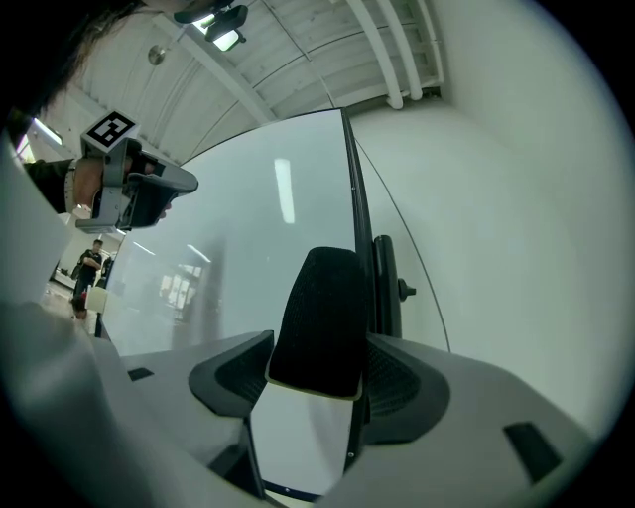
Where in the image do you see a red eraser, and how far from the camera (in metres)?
not visible
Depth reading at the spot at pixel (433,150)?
0.561 meters
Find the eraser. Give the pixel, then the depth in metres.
(322,313), 0.089 meters
